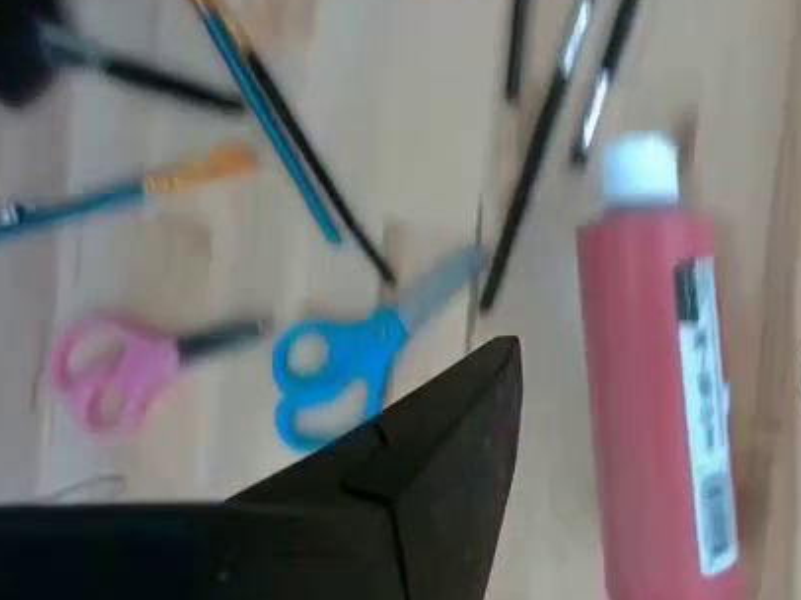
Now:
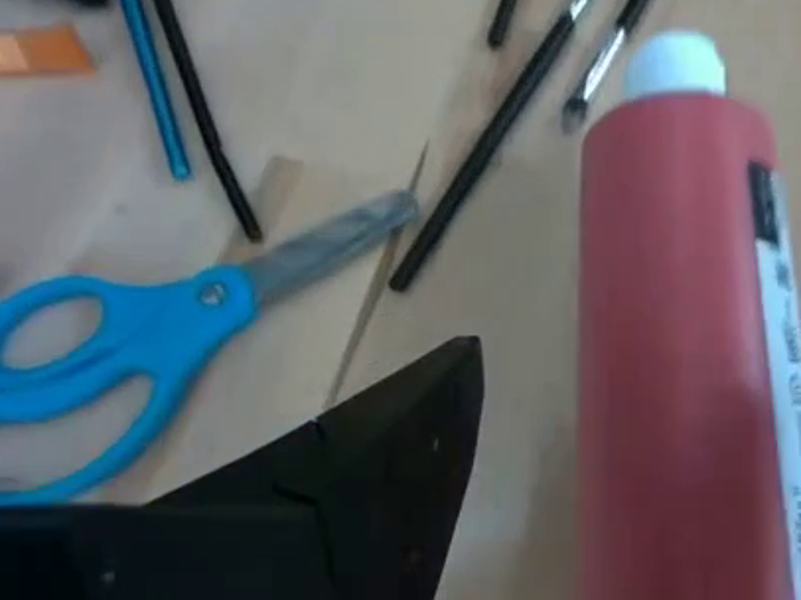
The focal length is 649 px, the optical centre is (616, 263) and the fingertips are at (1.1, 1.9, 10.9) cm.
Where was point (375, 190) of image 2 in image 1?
[455, 237]
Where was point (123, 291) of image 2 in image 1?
[334, 333]
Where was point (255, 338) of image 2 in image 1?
[410, 351]
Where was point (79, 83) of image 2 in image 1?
[251, 178]
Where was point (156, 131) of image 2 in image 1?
[308, 210]
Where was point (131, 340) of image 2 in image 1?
[348, 362]
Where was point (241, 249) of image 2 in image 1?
[387, 293]
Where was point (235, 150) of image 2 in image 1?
[361, 216]
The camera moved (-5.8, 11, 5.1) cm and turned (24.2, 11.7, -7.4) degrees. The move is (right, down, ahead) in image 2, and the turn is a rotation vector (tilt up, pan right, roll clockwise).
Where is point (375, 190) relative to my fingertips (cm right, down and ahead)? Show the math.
Match in image 1: (455, 237)
Lens distortion: small
With the camera's turn undone = (455, 237) rotated by (-24.2, -11.7, 7.4) degrees = (271, 499)
Disparity in y = 499 - 190 = 309 px
Pixels from centre = 499 - 263 = 236 px
Depth = (focal length * move down - pixels from centre * move ahead) / disparity = (649 * 11 - 236 * 5.1) / 309 = (7139 - 1203.6) / 309 = 5935.4 / 309 = 19.2 cm
Right of the camera = (x - centre x) * depth / focal length = (375 - 616) * 19.2 / 649 = -7.1 cm
Down from the camera = (y - centre y) * depth / focal length = (190 - 263) * 19.2 / 649 = -2.2 cm
Offset = (right, down, depth) - fingertips = (-7.1, -2.2, 19.2) - (1.1, 1.9, 10.9) = (-8.2, -4.1, 8.3) cm
Would closing now pinch that exact spot? no
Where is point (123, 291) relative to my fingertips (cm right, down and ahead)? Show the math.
Match in image 1: (334, 333)
Lens distortion: small
With the camera's turn undone = (334, 333) rotated by (-24.2, -11.7, 7.4) degrees = (67, 614)
Disparity in y = 614 - 291 = 323 px
Pixels from centre = 614 - 263 = 351 px
Depth = (focal length * move down - pixels from centre * move ahead) / disparity = (649 * 11 - 351 * 5.1) / 323 = (7139 - 1790.1) / 323 = 5348.9 / 323 = 16.6 cm
Right of the camera: about -12.8 cm
Down from the camera: about 0.7 cm
Offset = (right, down, depth) - fingertips = (-12.8, 0.7, 16.6) - (1.1, 1.9, 10.9) = (-13.9, -1.2, 5.7) cm
Would closing now pinch that exact spot? no
